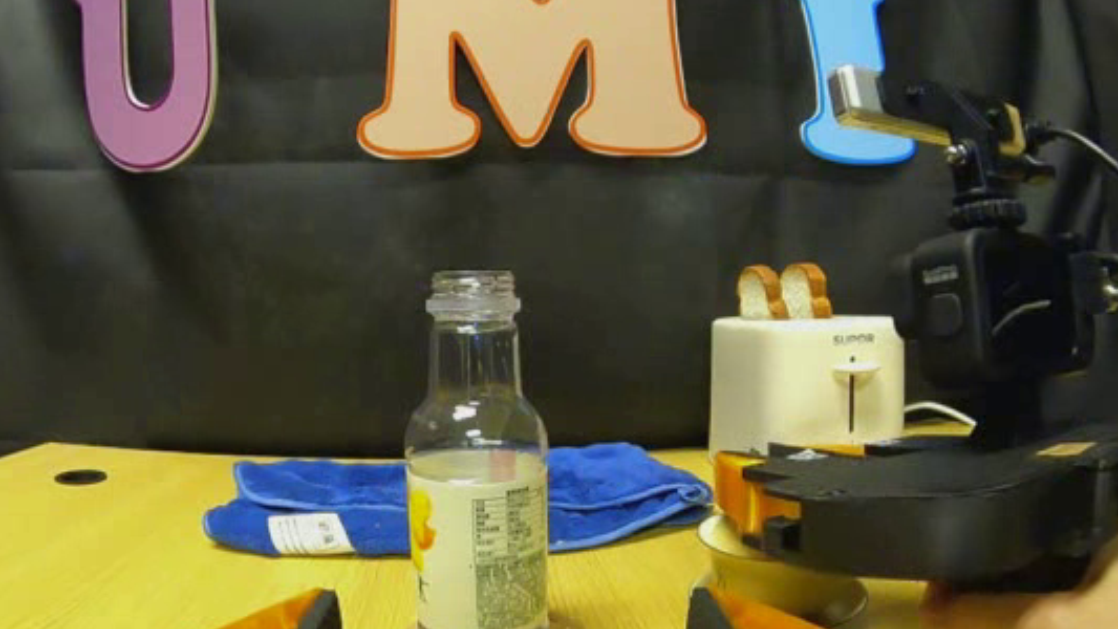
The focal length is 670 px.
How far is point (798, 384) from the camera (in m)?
0.47
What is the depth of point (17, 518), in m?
0.41
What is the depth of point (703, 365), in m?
0.69
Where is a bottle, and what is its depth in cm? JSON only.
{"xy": [475, 437], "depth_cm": 26.0}
